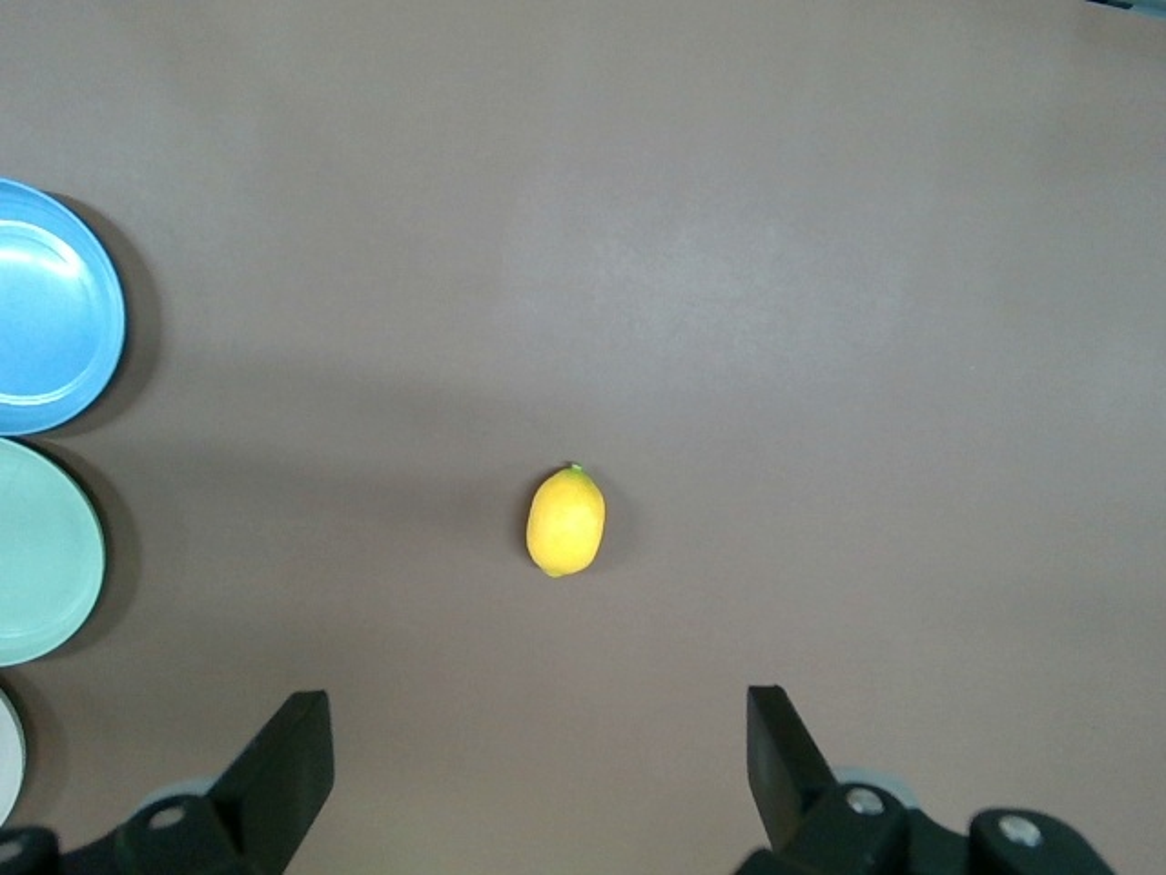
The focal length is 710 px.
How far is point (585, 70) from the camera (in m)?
0.555
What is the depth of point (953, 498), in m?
0.620
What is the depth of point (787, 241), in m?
0.581
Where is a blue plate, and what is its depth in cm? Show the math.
Location: (62, 305)
Edges: (62, 206), (62, 422)
Span in pixels = 422 - 206 = 216 px
Actual span ≈ 16.6 cm
Distance = focal length × actual span / span in pixels = 710 × 16.6 / 216 = 54.6 cm
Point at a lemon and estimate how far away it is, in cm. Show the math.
Location: (565, 527)
Edges: (565, 469), (565, 573)
Span in pixels = 573 - 469 = 104 px
Actual span ≈ 8.3 cm
Distance = focal length × actual span / span in pixels = 710 × 8.3 / 104 = 56.7 cm
